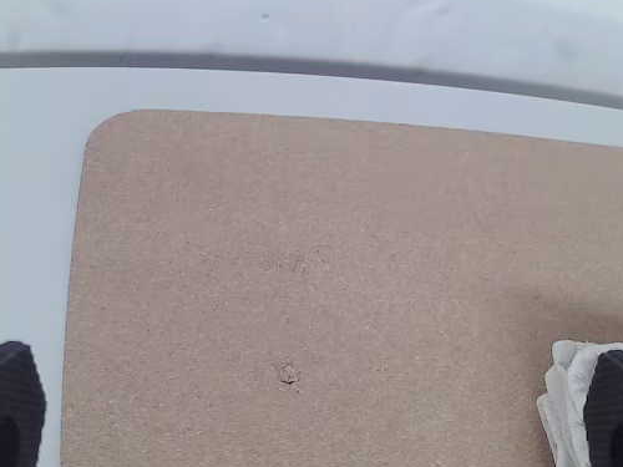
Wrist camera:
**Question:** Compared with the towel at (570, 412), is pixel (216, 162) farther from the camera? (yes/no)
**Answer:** yes

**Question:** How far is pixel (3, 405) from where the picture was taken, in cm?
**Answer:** 8.4

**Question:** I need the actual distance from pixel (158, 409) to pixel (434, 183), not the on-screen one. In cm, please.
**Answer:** 23.8

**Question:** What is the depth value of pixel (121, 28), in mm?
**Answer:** 507

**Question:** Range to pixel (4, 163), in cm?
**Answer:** 40.0

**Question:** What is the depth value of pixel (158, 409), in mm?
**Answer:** 332

